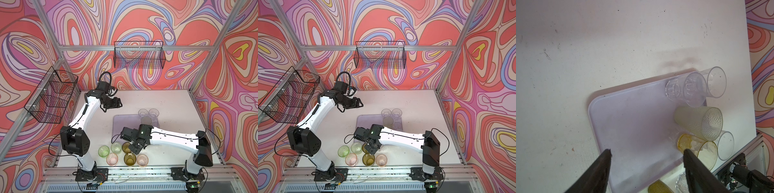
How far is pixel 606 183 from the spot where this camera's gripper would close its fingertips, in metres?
0.04

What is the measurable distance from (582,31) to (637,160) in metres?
0.34

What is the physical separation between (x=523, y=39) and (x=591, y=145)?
24.3cm

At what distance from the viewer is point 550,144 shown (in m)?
0.23

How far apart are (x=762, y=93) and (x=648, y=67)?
0.67 metres

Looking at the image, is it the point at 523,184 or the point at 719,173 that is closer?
the point at 523,184

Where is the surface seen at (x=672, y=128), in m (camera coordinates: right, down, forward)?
(0.092, 0.097, 0.353)

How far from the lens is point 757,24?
529 mm

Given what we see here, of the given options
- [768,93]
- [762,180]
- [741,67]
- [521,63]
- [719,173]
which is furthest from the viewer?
[768,93]

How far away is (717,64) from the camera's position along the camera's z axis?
17.09 inches

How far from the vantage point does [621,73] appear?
283 mm

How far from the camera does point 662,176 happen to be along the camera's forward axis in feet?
1.10

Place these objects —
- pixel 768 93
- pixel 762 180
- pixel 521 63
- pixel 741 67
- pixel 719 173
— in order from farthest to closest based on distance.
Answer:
pixel 768 93 > pixel 741 67 > pixel 719 173 > pixel 762 180 > pixel 521 63

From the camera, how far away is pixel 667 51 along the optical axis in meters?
0.34

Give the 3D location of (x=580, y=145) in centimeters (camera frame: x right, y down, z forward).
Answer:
(-14.9, 10.5, 25.4)

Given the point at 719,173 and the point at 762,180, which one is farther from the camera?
the point at 719,173

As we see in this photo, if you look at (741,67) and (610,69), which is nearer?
(610,69)

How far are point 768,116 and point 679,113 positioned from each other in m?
0.60

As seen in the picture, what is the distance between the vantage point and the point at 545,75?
224mm

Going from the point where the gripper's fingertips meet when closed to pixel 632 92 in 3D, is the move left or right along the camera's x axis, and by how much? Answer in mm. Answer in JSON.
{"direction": "left", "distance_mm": 36}

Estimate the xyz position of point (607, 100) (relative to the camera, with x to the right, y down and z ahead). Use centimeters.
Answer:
(-9.3, 1.0, 26.9)

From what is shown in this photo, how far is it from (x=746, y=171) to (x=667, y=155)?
0.35m

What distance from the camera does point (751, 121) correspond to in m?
0.55

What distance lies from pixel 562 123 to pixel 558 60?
0.13 m

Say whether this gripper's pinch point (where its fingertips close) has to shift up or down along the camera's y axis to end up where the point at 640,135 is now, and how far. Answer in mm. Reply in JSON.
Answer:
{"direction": "down", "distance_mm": 53}

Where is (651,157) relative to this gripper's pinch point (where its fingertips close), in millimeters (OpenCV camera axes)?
(18, 121, 232)

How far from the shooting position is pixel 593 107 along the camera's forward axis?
0.845ft
